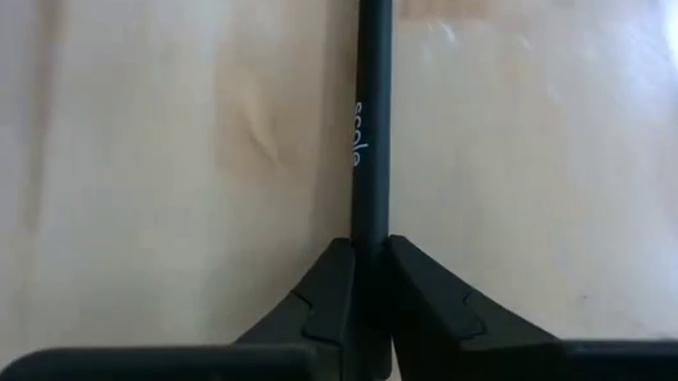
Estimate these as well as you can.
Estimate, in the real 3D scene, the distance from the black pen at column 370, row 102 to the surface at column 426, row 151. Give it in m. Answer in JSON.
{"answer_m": 0.021}

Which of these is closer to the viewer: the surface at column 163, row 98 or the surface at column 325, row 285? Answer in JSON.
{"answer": "surface at column 325, row 285"}

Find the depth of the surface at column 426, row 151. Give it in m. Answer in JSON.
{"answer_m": 0.114}

